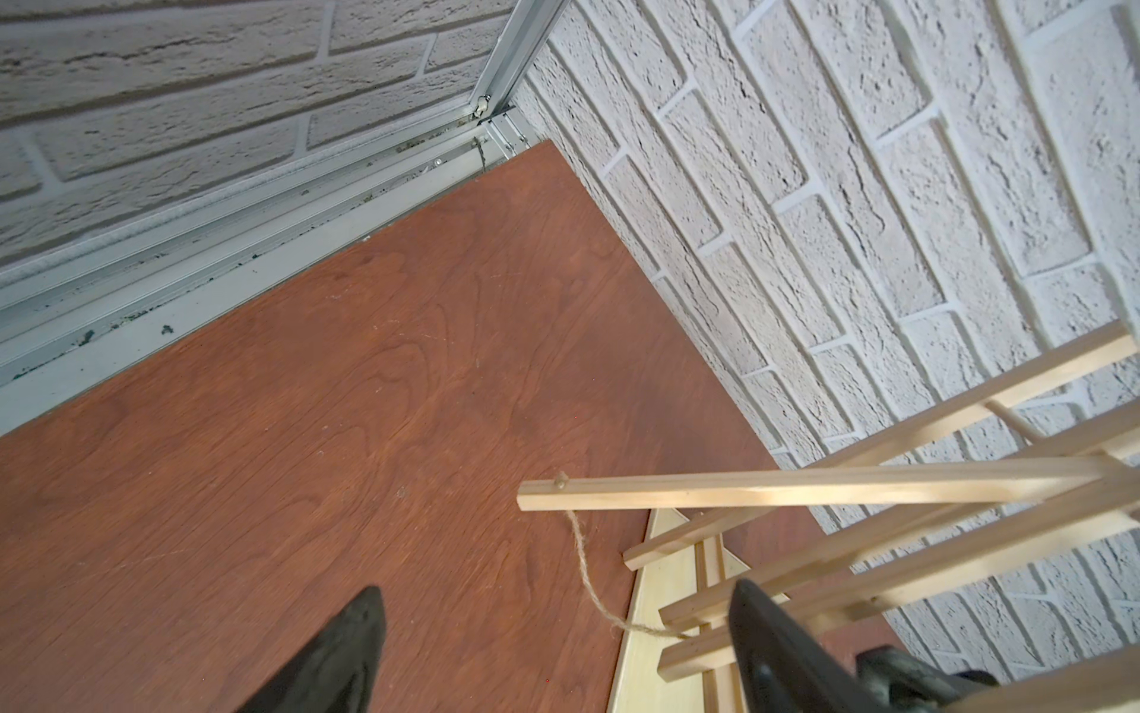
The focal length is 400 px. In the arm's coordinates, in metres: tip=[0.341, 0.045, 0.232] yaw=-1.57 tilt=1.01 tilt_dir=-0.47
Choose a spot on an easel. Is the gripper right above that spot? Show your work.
Easel: at (963, 491)
Spot straight below the gripper: (362, 562)
Error right in the picture ≈ 0.174 m
Error up in the picture ≈ 0.029 m
Picture right, in the arm's axes = (cos(yaw), sin(yaw)) = (cos(-1.57), sin(-1.57)) = (0.001, -1.000)
Picture up, in the arm's axes = (-sin(yaw), cos(yaw)) = (1.000, 0.001)
Move = error right * picture right + error up * picture up = 0.174 * (0.001, -1.000) + 0.029 * (1.000, 0.001) = (0.029, -0.174) m
New position = tip + move = (0.341, 0.045) + (0.029, -0.174) = (0.370, -0.129) m
Length of the move = sqrt(0.029^2 + (-0.174)^2) = 0.176 m
Lined up (within 0.02 m)? 0.176 >= 0.02, so no
